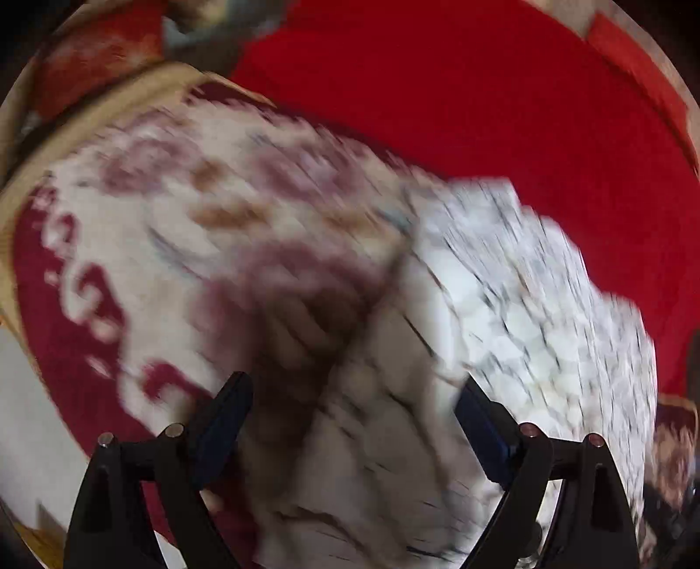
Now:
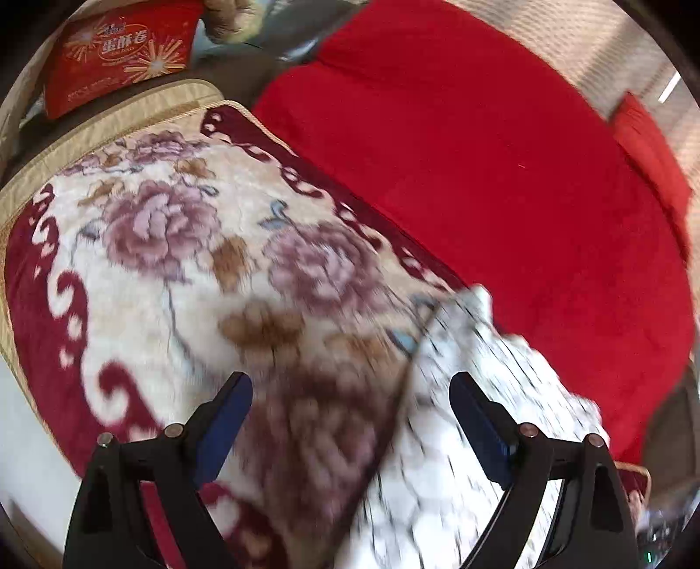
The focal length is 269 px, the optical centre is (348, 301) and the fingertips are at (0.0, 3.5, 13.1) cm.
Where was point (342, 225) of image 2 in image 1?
[319, 139]
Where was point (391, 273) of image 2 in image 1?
[375, 170]
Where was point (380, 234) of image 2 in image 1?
[360, 142]
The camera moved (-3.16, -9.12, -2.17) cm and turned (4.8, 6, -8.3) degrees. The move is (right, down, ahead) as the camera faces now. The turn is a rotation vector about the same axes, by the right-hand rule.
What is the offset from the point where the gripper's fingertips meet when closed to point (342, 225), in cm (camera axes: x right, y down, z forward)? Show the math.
Match in image 1: (319, 139)
Lens distortion: too large to triangulate
Depth by eye ≈ 33.6 cm
Right of the camera ≈ -0.8 cm
Down from the camera ≈ -9.8 cm
Offset = (right, down, depth) − fingertips = (-0.8, -9.8, 33.6) − (0.0, 3.5, 13.1) = (-0.8, -13.3, 20.5) cm
Between the fingers? no
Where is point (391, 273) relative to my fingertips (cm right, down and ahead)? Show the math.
Match in image 1: (375, 170)
Lens distortion: too large to triangulate
Depth by eye ≈ 32.2 cm
Right of the camera = (x − centre x) × depth / focal length = (391 − 348) × 32.2 / 269 = 5.1 cm
Down from the camera = (y − centre y) × depth / focal length = (273 − 301) × 32.2 / 269 = -3.4 cm
Offset = (right, down, depth) − fingertips = (5.1, -3.4, 32.2) − (0.0, 3.5, 13.1) = (5.1, -6.9, 19.1) cm
Between the fingers? no
